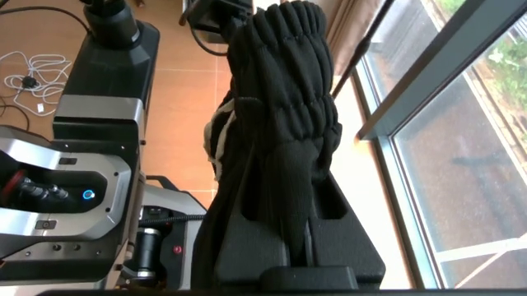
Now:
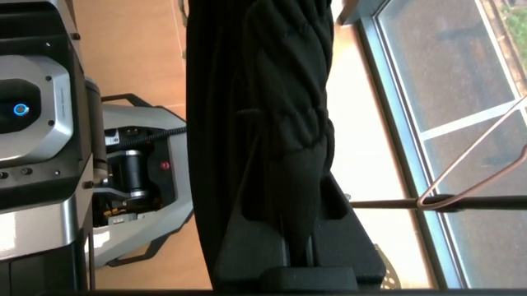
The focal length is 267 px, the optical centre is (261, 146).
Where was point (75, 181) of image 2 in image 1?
[110, 263]
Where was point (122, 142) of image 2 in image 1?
[144, 219]
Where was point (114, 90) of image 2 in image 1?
[148, 169]
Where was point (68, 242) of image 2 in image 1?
out of view
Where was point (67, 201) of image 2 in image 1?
[100, 281]
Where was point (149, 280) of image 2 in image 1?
out of view
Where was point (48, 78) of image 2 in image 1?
[116, 174]
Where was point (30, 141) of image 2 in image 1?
[88, 222]
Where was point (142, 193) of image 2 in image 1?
[148, 274]
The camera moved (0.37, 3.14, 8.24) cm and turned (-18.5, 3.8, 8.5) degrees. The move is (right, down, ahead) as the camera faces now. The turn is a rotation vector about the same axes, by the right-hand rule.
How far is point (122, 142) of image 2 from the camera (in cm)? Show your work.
Same point in image 1: (144, 219)
Lens distortion: small
With the camera's turn undone = (144, 219) rotated by (18.5, -3.8, -8.5) degrees = (134, 150)
Parallax in x = 134 − 122 = 12 px
Pixels from centre = 134 − 261 = -127 px
Depth = (focal length × move right − pixels from centre × move ahead) / parallax = (267 × 0.37 − (-127) × 8.24) / 12 = (98.79 − (-1046.48)) / 12 = 1145.27 / 12 = 95.4 cm
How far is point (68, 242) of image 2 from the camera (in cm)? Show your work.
Same point in image 1: out of view, so can't triangulate
Estimated depth ≈ 29.9 cm
